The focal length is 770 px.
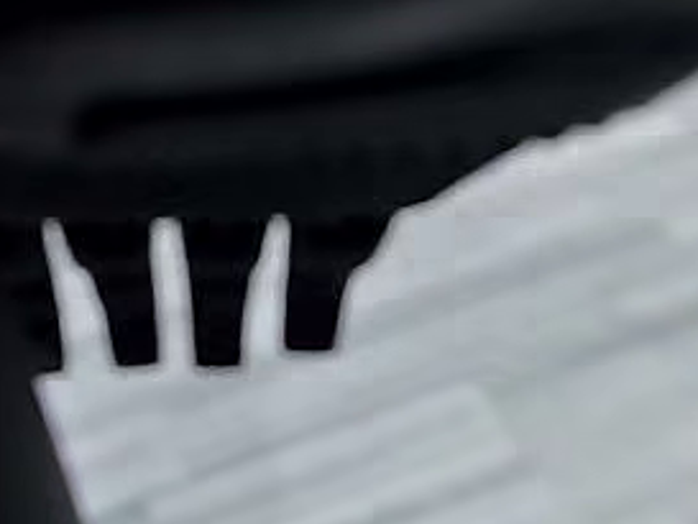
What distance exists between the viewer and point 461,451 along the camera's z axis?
765mm

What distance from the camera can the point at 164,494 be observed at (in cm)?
70.1

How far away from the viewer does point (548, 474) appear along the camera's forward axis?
765 mm

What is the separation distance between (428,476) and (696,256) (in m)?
0.39

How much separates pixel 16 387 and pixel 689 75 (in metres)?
0.06

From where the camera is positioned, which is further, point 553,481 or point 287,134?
point 553,481

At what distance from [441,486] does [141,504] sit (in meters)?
0.29

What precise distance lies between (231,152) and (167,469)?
0.71 meters

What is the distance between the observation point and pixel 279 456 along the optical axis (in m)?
0.74

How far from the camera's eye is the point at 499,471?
29.87 inches

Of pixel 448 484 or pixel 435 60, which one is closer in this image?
pixel 435 60

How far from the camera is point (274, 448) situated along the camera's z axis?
744 millimetres

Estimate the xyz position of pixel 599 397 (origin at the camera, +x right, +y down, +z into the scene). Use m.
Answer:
(0.245, 0.139, 0.817)

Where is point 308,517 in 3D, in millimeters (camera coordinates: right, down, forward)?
(-37, 242, 712)

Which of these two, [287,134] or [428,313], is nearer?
[287,134]

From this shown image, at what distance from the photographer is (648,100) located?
69 millimetres

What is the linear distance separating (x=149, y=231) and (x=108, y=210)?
0.144ft

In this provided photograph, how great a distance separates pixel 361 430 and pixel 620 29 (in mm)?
728

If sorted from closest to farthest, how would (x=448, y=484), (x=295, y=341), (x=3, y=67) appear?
(x=3, y=67), (x=295, y=341), (x=448, y=484)

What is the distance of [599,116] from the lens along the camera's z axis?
68 mm

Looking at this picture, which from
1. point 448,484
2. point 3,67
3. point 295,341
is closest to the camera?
point 3,67

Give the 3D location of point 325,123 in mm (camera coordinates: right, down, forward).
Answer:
(-2, -10, 61)

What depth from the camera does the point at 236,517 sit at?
70.3cm
